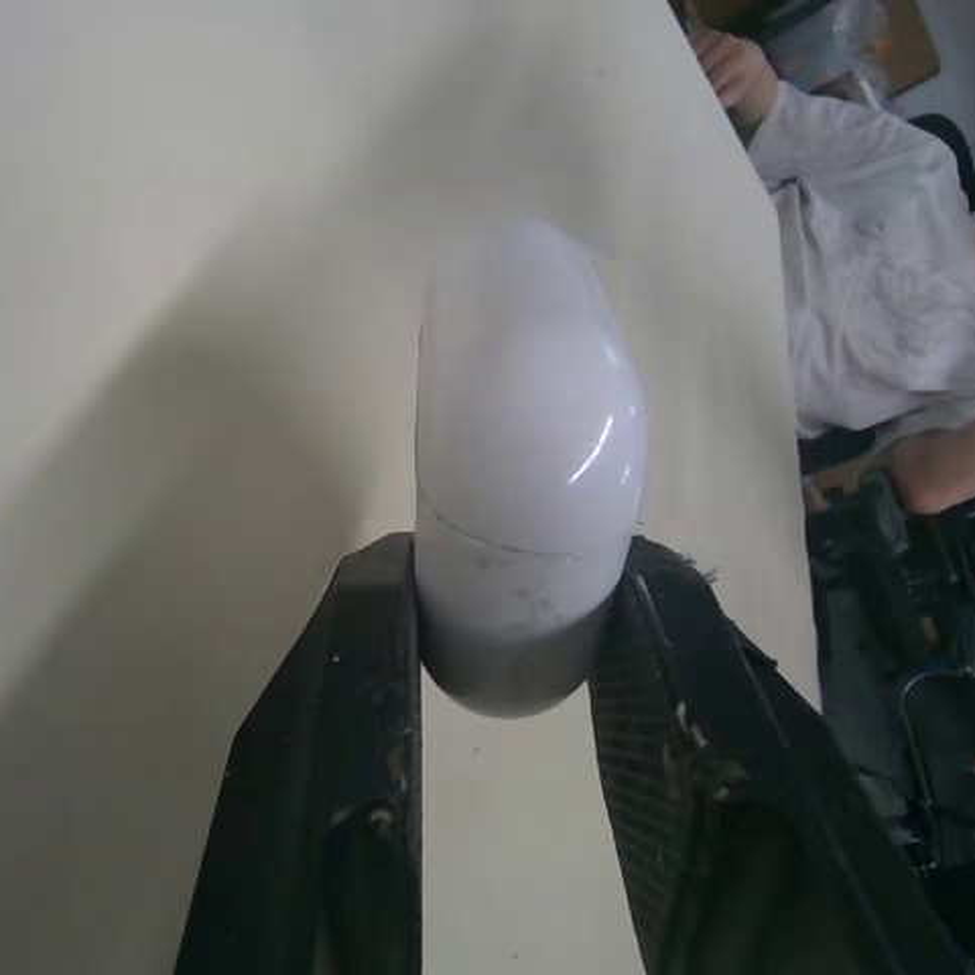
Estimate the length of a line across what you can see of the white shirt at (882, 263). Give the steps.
Physical size ≈ 41.9 cm
Opposite edges: (854, 104), (912, 434)
Apparent size = sqrt((912 - 854)^2 + (434 - 104)^2) = 335 px
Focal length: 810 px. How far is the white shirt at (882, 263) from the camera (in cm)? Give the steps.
Depth = focal length * physical size / apparent size = 810 * 41.9 / 335 = 101.3 cm
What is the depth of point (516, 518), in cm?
6.7
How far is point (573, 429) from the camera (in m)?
0.066
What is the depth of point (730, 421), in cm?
33.8
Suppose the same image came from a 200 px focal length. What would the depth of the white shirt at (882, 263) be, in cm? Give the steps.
Depth = focal length * physical size / apparent size = 200 * 41.9 / 335 = 25.0 cm
